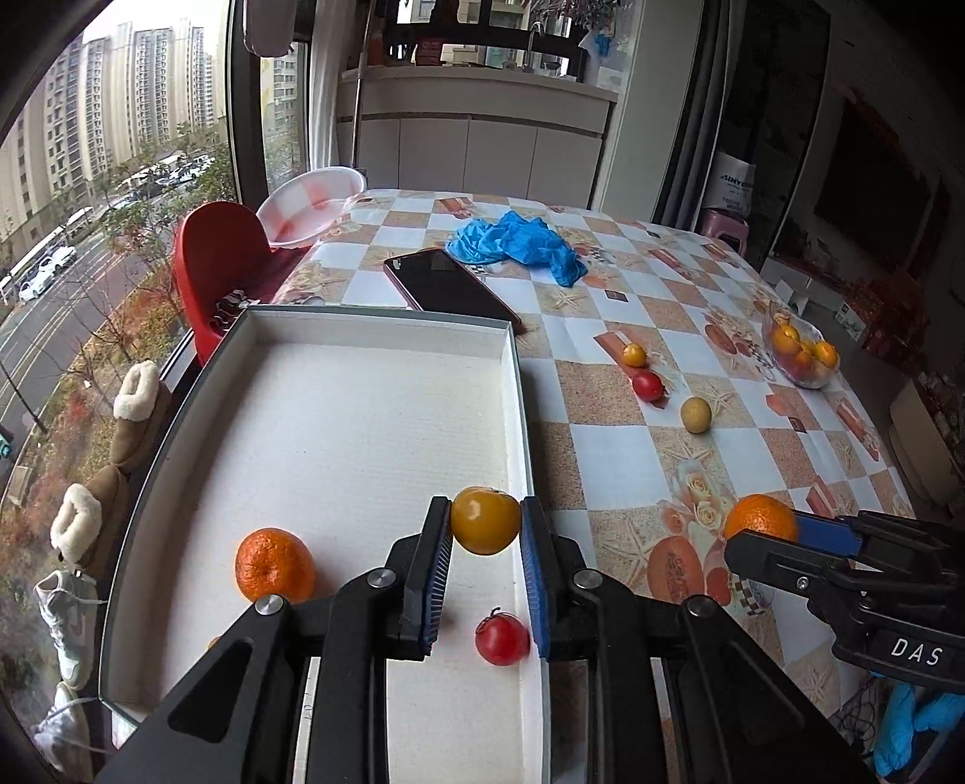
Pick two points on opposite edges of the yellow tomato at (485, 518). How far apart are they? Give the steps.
Actual size ~ 2.1 cm
Edges: (481, 554), (489, 488)
Size in pixels = sqrt((489 - 481)**2 + (554 - 488)**2) = 66 px
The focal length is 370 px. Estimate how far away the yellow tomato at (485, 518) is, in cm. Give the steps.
Depth = focal length * actual size / size in pixels = 370 * 2.1 / 66 = 11.8 cm
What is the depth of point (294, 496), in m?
0.19
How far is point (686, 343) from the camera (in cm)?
34.3
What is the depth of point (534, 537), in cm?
9.7
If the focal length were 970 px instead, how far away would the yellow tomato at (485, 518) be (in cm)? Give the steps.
Depth = focal length * actual size / size in pixels = 970 * 2.1 / 66 = 30.9 cm
